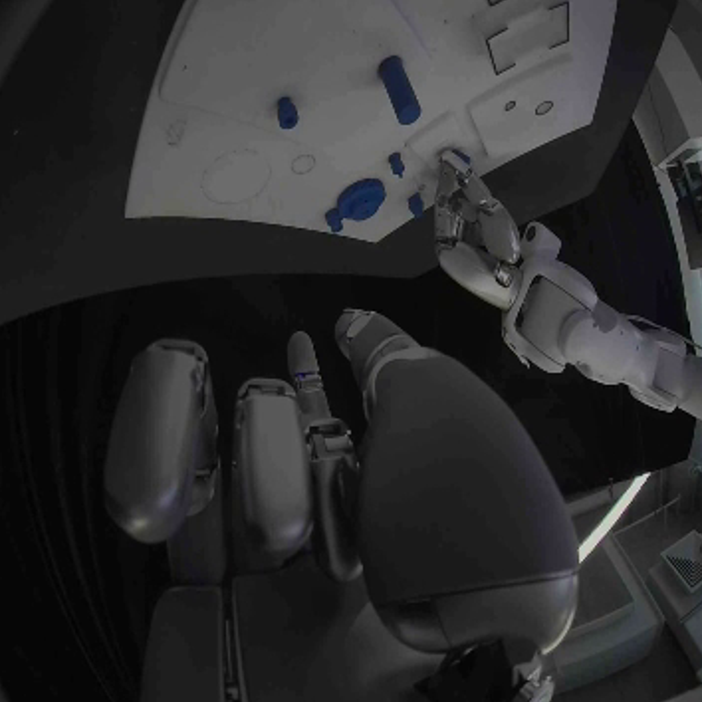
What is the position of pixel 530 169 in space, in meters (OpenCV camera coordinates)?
(0.287, -0.248, 0.344)

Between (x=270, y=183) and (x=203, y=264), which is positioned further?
(x=203, y=264)

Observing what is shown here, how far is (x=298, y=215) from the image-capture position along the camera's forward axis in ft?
1.011

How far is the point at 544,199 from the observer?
1.576ft

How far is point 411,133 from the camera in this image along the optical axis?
9.23 inches

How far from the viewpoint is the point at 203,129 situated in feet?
0.495

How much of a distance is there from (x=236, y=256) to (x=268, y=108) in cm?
21.9

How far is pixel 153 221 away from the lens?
20.7 centimetres

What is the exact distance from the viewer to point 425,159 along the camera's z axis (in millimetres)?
267

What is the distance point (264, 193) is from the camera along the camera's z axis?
24.8 centimetres

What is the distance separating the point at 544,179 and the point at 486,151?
8.91 inches

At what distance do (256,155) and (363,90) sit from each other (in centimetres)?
9.7

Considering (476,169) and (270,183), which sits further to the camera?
(476,169)

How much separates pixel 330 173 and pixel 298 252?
0.539 ft

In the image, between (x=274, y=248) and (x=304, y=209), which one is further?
(x=274, y=248)

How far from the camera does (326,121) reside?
17.8 centimetres

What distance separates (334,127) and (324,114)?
0.019 meters

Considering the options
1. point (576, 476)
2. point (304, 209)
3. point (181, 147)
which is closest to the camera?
point (181, 147)

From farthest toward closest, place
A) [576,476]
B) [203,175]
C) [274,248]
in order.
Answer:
[576,476], [274,248], [203,175]

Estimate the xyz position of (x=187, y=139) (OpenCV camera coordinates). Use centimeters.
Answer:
(-11.7, -12.3, 15.1)

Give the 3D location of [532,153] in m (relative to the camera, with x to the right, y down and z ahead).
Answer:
(0.257, -0.240, 0.298)

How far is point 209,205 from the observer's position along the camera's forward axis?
22.6 cm

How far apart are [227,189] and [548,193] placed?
1.997ft
